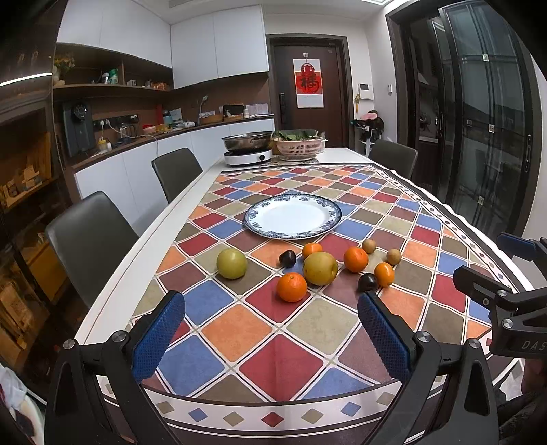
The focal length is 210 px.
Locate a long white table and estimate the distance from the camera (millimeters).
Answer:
(212, 171), 986 millimeters

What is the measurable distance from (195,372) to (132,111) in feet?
7.085

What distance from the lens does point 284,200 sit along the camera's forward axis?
0.552 metres

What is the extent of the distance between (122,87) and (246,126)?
1295mm

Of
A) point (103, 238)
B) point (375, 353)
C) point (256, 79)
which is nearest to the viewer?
point (375, 353)

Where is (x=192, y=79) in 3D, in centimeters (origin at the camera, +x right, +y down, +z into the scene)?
(-81.2, -157.6, 163.2)

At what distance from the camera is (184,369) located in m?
0.191

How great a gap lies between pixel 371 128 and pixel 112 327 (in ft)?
8.253

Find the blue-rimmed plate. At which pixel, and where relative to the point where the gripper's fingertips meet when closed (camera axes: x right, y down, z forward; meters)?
(253, 219), offset (-0.039, -0.064, 0.339)

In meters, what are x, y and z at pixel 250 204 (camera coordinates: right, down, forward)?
(-0.058, -0.077, 0.571)

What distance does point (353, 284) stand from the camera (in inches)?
11.31

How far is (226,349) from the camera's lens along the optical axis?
0.218 metres

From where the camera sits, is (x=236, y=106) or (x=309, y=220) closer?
(x=309, y=220)

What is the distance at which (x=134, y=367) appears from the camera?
51 mm

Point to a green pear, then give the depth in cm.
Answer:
(231, 263), 30.8 cm

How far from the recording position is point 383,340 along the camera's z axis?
0.072m

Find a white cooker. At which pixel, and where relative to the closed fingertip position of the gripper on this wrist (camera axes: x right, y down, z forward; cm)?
(248, 156), offset (-10.7, -39.1, 81.1)

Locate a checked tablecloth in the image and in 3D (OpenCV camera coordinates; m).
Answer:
[274,353], at (0.003, 0.136, 0.211)

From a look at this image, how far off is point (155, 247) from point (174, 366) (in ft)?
0.990

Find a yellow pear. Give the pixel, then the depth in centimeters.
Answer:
[320, 268], 27.4 centimeters

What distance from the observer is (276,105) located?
6.867 feet

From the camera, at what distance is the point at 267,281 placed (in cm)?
31.5

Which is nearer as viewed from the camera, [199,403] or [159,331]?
[159,331]
